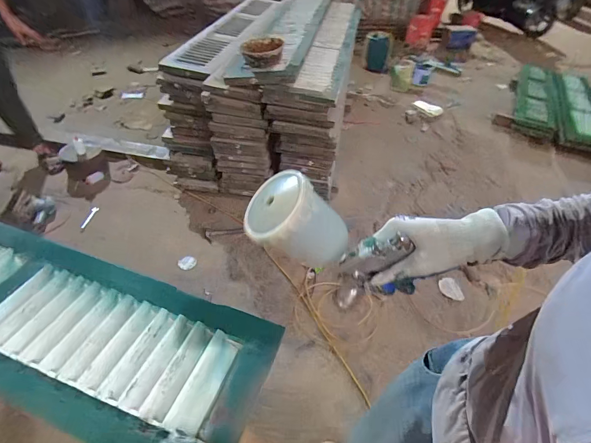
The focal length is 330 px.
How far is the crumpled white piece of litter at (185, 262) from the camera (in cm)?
166.1
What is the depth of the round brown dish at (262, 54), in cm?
149.5
